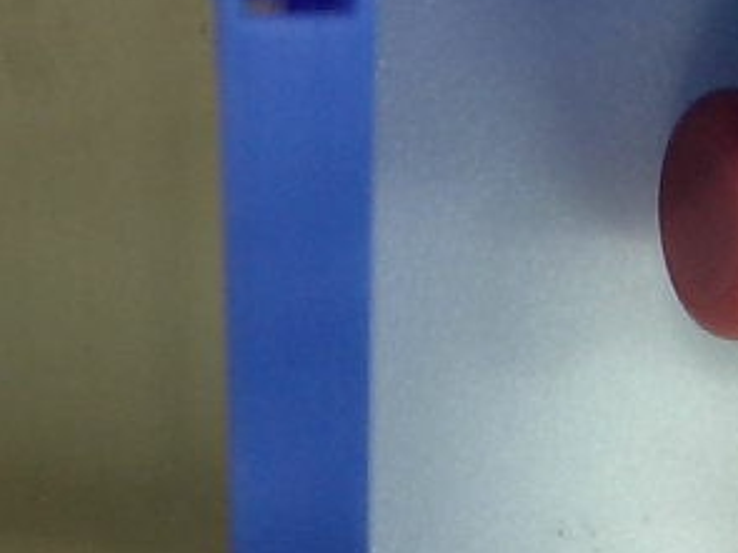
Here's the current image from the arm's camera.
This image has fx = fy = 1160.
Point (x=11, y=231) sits 34.3 centimetres from the camera.
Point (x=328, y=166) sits 9.1 centimetres from the camera.
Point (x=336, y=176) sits 9.1 centimetres from the camera.
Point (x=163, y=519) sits 36.9 centimetres from the camera.
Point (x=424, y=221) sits 32.3 centimetres from the camera.
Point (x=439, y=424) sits 34.3 centimetres from the camera.
